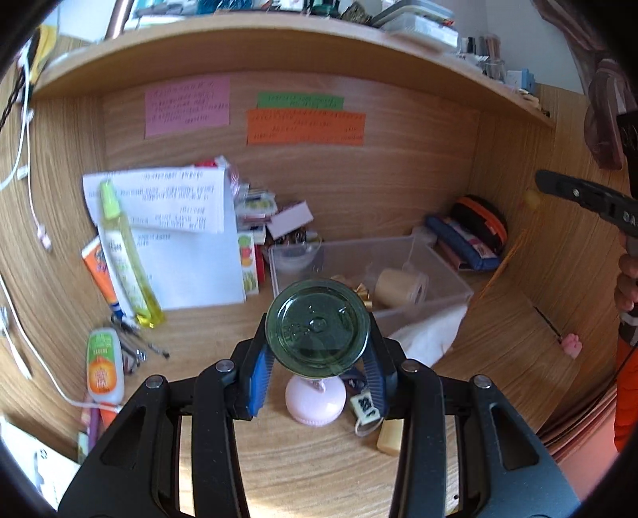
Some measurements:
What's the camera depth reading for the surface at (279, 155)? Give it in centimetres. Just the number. 39.1
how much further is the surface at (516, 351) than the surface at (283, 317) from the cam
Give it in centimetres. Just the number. 18.1
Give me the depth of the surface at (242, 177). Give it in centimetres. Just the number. 39.1
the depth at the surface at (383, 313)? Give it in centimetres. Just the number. 26.0
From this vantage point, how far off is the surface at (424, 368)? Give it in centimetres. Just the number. 7.4
